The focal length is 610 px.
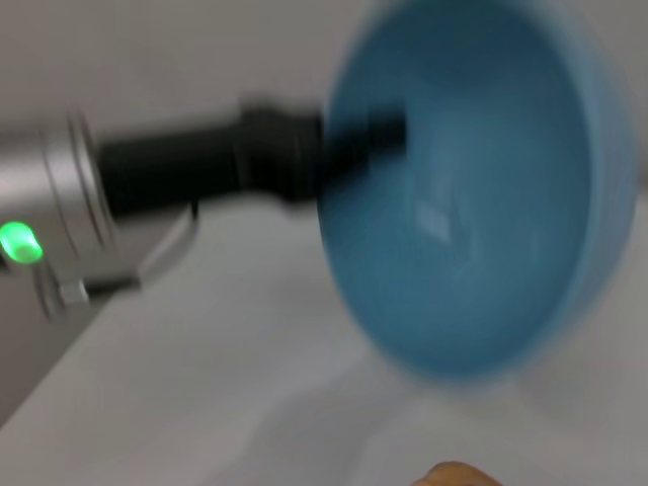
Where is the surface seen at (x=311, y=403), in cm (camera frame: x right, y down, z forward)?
(-1.4, 11.3, 43.8)

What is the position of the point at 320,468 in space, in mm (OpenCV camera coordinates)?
(-7, 143, 393)

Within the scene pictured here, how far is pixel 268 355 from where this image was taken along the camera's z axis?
19.93 inches

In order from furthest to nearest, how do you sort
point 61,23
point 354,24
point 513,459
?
point 61,23
point 354,24
point 513,459

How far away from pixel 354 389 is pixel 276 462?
2.81 inches

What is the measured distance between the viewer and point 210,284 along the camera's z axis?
65.3cm

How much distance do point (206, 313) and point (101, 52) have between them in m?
0.285

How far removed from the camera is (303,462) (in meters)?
0.404

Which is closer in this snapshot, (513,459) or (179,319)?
(513,459)

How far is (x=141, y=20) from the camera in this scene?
55.6cm

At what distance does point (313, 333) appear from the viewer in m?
0.492

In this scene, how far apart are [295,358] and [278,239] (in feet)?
0.596

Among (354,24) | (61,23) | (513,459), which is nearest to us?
(513,459)

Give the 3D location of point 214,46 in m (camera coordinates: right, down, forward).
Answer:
(-0.102, -0.174, 0.541)

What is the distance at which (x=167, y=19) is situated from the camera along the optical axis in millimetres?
539

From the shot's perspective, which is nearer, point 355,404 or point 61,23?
point 355,404

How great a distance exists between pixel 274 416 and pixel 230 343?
0.384 feet

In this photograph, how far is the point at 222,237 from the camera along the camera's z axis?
2.350 ft

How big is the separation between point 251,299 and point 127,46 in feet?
0.897

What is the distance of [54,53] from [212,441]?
0.458m

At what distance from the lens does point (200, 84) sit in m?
0.596

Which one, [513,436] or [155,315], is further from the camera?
[155,315]

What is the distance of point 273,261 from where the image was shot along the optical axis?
609 mm
